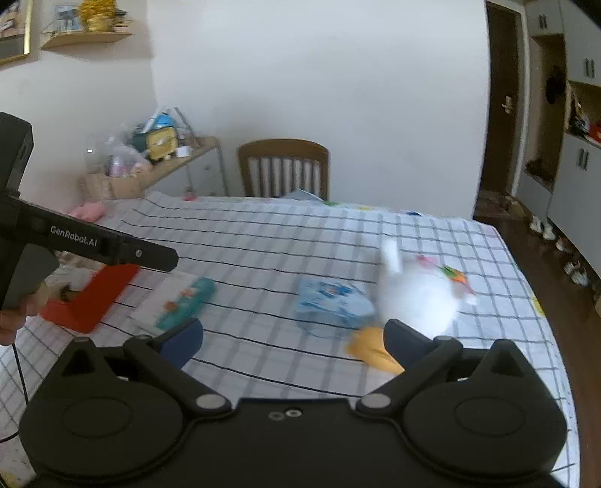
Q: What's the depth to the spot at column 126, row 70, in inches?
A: 36.1 in
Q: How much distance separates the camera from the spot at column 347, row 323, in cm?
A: 34.0 cm
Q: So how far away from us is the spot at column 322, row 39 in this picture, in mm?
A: 911 mm
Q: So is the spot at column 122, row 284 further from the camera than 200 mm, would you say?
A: Yes
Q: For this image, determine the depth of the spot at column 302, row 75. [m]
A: 1.023 m
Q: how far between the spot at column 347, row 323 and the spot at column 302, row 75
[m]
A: 1.103 m
